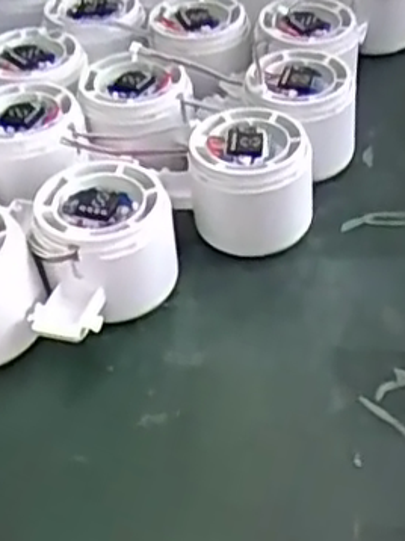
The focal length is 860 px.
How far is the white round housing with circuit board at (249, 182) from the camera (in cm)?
41.6
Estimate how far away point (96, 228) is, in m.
0.36
